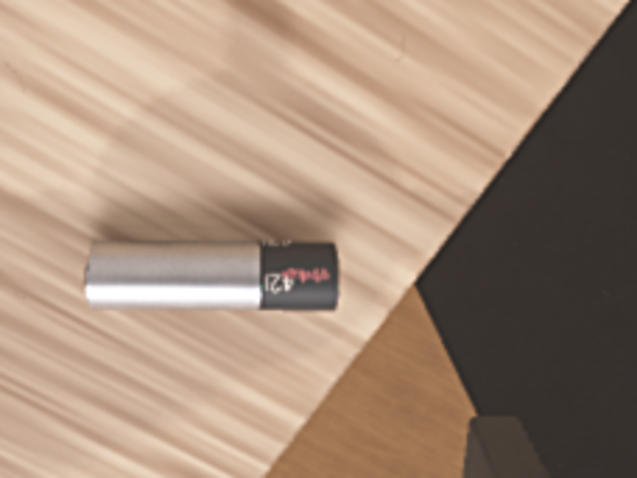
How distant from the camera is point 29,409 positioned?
24.8 centimetres

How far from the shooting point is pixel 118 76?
210 millimetres

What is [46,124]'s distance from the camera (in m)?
0.213

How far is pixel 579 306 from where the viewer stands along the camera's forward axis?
2.581 ft

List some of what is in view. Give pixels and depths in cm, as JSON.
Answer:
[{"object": "battery", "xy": [213, 275], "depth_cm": 21.7}]

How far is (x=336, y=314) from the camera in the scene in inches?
9.67

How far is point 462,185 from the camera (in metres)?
0.234

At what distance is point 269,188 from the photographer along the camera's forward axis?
0.747 ft

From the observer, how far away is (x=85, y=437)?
25.3cm
